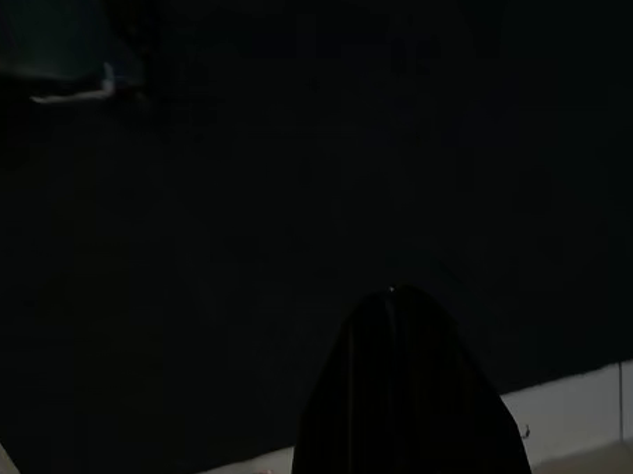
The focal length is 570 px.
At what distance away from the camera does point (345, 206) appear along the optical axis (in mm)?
550

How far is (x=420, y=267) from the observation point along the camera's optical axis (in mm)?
557

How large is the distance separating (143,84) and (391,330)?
0.488 meters

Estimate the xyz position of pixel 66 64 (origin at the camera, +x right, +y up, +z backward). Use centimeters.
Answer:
(-14.5, 10.0, -32.8)

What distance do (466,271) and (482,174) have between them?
0.097 m

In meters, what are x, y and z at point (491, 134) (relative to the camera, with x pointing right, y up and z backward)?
(0.167, 0.098, -0.524)

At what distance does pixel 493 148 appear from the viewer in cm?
52.7

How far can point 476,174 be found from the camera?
0.534 m

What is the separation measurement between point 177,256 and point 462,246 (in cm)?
28.4

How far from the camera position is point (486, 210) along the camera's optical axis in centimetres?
54.0

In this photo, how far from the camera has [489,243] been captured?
547mm

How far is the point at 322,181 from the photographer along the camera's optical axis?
54.6cm

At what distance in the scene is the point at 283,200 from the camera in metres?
0.553

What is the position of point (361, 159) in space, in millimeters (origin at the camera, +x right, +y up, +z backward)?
(43, 75, -537)

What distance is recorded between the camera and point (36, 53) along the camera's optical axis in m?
0.296
